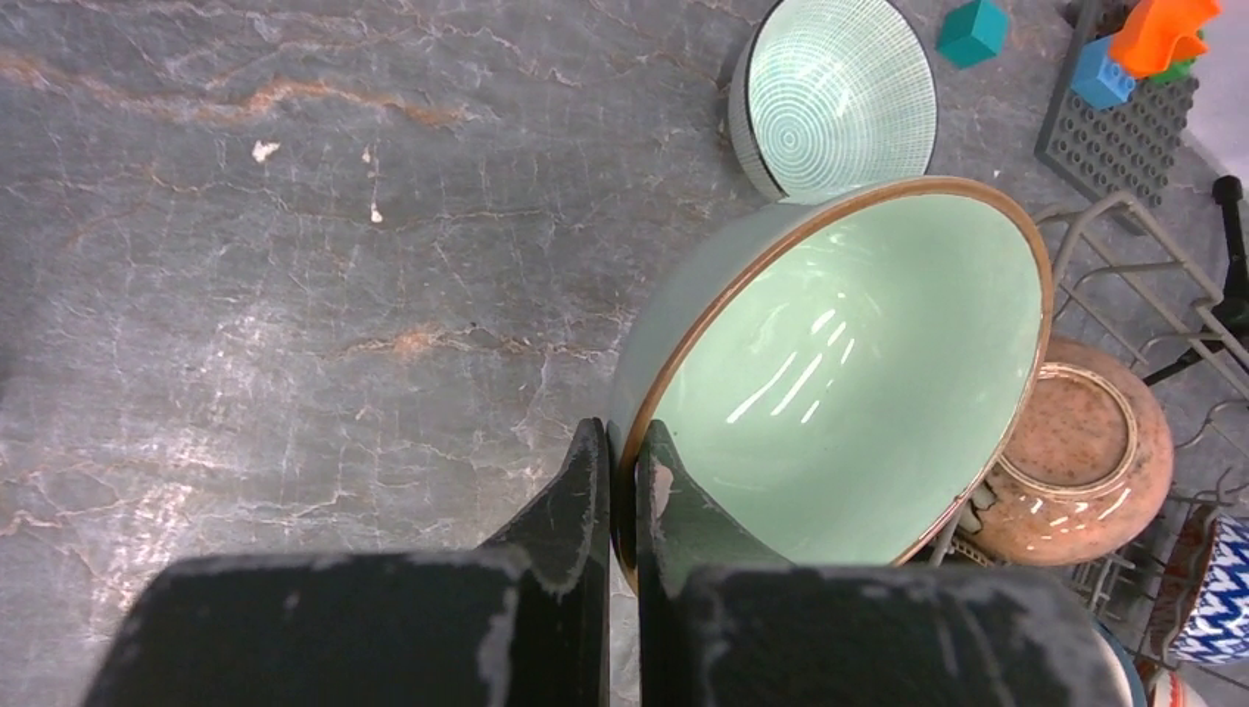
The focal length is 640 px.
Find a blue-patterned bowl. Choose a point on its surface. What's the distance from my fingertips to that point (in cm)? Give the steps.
Where the fingertips would meet: pixel (626, 435), depth: about 14.9 cm
Blue-patterned bowl: pixel (1199, 619), depth: about 40.8 cm
Forward = object depth - fingertip depth = 40.8 - 14.9 = 25.9 cm
Right of the fingertips: about 36.7 cm
Down from the fingertips: about 15.2 cm
Distance = sqrt(forward^2 + right^2 + down^2) = sqrt(25.9^2 + 36.7^2 + 15.2^2) = 47.4 cm
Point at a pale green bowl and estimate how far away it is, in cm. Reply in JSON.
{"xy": [834, 352], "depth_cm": 17.6}
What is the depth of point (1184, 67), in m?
0.444
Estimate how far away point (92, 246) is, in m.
0.235
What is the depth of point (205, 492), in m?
0.254
